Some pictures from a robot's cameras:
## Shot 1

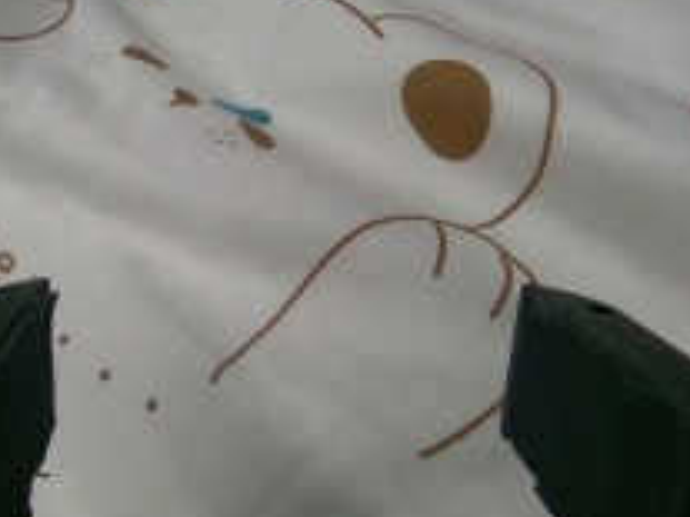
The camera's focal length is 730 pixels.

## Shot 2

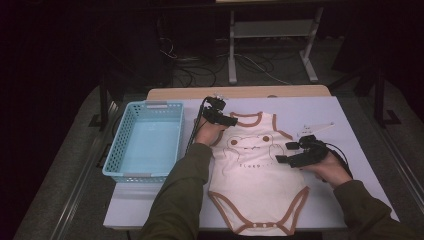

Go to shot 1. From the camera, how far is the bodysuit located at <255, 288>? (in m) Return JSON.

{"estimate_m": 0.162}

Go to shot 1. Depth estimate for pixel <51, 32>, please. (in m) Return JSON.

{"estimate_m": 0.210}

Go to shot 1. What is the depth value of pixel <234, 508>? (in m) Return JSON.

{"estimate_m": 0.136}

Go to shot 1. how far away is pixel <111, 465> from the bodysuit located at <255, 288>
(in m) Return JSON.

{"estimate_m": 0.049}

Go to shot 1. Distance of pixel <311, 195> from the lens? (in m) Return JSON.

{"estimate_m": 0.175}

